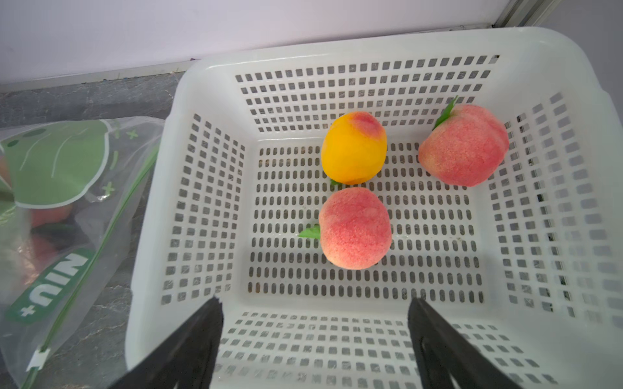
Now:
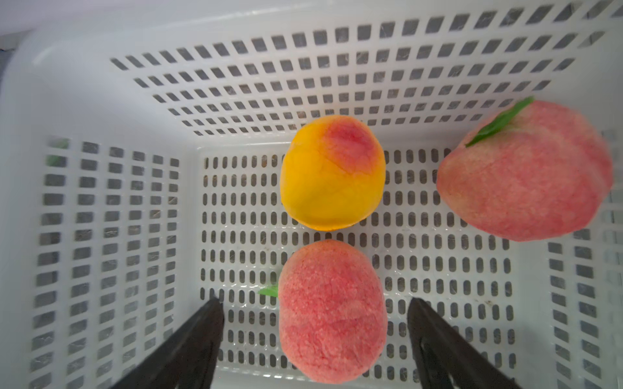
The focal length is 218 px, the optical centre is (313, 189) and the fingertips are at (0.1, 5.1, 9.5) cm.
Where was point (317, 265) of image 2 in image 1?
[348, 191]
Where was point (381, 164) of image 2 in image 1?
[384, 137]
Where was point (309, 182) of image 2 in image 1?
[342, 147]
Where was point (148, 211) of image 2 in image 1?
[228, 174]
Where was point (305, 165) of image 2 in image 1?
[340, 135]
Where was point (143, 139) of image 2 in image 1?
[230, 128]
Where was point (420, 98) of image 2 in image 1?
[405, 106]
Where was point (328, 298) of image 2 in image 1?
[357, 204]
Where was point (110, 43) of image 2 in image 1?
[240, 66]
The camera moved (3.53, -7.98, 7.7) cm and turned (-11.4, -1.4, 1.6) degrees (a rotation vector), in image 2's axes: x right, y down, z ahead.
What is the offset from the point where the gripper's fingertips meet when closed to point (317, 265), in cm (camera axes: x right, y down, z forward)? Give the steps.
In image 1: (348, 191)
Lens distortion: small
Corrected for the turn = (348, 191) rotated by (11.4, 1.4, -1.6) degrees = (354, 146)
Shift in y = 146 - 265 = -119 px
Pixels from centre = 146 - 189 = -43 px
Depth = (focal length * move down - pixels from centre * move ahead) / shift = (218 * (-7.98) - (-43) * 7.7) / (-119) = (-1739.64 - (-331.1)) / (-119) = -1408.54 / (-119) = 11.8 cm
Right of the camera ≈ 0.2 cm
Down from the camera ≈ 3.8 cm
Offset = (right, down, depth) - fingertips = (0.2, 3.8, 11.8) - (0.1, 5.1, 9.5) = (0.1, -1.3, 2.3) cm
Between the fingers? no
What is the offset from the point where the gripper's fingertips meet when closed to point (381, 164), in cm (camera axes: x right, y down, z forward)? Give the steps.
In image 1: (384, 137)
Lens distortion: small
Corrected for the turn = (384, 137) rotated by (11.4, 1.4, -1.6) degrees = (393, 85)
Shift in y = 85 - 164 = -79 px
Pixels from centre = 85 - 189 = -104 px
Depth = (focal length * move down - pixels from centre * move ahead) / shift = (218 * (-7.98) - (-104) * 7.7) / (-79) = (-1739.64 - (-800.8)) / (-79) = -938.84 / (-79) = 11.9 cm
Right of the camera = (x - centre x) * depth / focal length = (381 - 313) * 11.9 / 218 = 3.7 cm
Down from the camera = (y - centre y) * depth / focal length = (164 - 189) * 11.9 / 218 = -1.4 cm
Offset = (right, down, depth) - fingertips = (3.7, -1.4, 11.9) - (0.1, 5.1, 9.5) = (3.6, -6.5, 2.4) cm
Between the fingers? no
